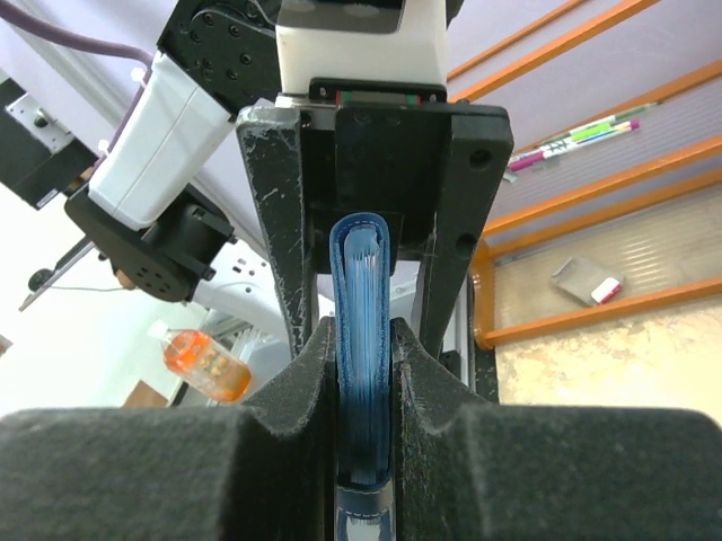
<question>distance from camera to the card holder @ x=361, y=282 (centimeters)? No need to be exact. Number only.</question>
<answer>13</answer>
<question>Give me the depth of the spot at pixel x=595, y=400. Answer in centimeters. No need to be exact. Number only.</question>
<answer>46</answer>
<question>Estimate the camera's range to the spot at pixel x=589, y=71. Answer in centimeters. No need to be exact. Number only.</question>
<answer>50</answer>
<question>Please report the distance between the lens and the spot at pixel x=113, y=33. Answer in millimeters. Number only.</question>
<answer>571</answer>
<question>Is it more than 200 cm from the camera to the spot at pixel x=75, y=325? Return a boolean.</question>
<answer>True</answer>
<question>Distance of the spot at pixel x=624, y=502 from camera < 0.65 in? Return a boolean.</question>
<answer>False</answer>
